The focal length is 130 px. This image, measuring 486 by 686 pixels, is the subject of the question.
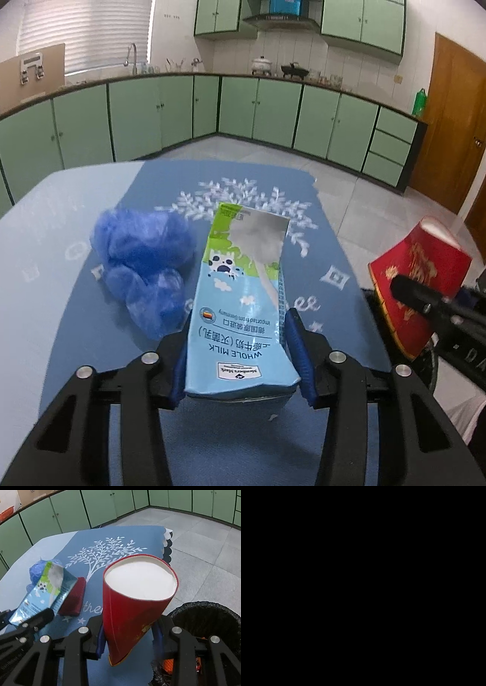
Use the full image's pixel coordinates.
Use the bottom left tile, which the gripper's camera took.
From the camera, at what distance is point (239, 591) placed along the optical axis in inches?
24.60

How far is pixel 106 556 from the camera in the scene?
30.0cm

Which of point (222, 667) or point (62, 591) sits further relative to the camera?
point (62, 591)

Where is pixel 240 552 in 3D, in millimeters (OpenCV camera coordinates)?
(1206, -322, 857)

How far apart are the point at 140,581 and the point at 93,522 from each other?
191.5cm

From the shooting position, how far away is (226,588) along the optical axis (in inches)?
26.87

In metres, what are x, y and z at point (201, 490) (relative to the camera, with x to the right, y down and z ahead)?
(1.153, -1.384, 1.221)

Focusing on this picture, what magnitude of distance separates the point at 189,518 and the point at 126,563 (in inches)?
79.92

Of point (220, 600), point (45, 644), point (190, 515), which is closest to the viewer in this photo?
point (45, 644)

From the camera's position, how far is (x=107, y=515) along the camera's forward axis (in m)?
1.770

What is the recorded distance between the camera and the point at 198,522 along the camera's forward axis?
1.405m

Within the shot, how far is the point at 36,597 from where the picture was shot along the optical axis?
6.29 inches

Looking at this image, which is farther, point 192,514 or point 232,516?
point 192,514

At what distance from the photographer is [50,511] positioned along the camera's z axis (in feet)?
4.065

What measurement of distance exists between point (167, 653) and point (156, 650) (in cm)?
1.3

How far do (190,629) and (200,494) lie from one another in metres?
1.944

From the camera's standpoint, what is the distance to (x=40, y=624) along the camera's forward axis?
121 mm
